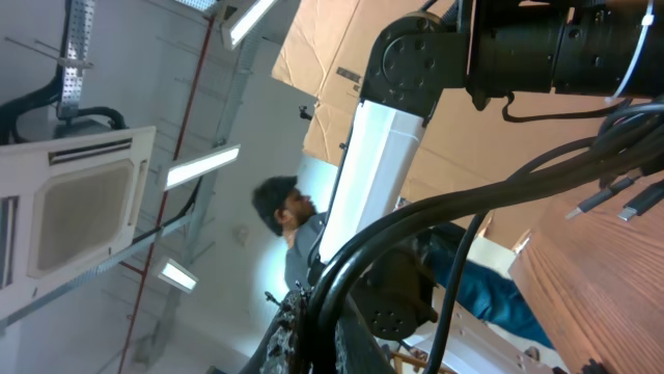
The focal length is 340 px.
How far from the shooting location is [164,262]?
424.6 cm

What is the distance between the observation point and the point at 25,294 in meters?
2.659

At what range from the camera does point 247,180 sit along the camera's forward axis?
4.492 metres

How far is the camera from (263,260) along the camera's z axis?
4.637 metres

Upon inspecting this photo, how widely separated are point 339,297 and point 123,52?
12.470ft

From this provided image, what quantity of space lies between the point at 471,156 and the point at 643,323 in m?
0.517

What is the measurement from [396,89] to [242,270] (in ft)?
15.892

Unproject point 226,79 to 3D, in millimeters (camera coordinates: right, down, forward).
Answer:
(-1235, -1271, 4035)

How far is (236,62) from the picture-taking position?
13.076ft

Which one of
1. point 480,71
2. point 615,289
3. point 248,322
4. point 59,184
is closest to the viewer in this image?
point 480,71

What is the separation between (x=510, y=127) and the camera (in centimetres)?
89.0

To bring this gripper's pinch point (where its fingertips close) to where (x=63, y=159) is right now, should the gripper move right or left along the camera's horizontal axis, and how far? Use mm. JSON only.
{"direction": "left", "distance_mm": 1906}

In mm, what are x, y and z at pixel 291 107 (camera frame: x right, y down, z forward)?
(-475, -960, 4162)

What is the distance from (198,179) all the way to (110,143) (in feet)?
6.161

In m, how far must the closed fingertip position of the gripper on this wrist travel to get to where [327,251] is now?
0.245

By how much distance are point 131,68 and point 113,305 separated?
3334 mm

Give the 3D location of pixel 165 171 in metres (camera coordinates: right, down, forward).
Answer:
(-1.804, -0.148, 3.690)

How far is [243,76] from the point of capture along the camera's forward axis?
4.157 meters

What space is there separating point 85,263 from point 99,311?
1.800 meters

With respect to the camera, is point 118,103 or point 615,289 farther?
point 118,103

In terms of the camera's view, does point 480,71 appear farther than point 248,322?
No

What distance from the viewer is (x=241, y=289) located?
4.794m

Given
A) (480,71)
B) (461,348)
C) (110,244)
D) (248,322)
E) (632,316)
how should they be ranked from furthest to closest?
(248,322), (110,244), (632,316), (461,348), (480,71)

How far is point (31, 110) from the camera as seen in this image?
2.459m

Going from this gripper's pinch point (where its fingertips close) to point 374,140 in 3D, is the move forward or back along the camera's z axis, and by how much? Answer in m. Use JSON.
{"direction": "forward", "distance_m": 0.178}

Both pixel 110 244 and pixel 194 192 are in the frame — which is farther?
pixel 194 192

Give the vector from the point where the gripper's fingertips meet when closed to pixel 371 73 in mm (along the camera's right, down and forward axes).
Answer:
(32, -118, 155)
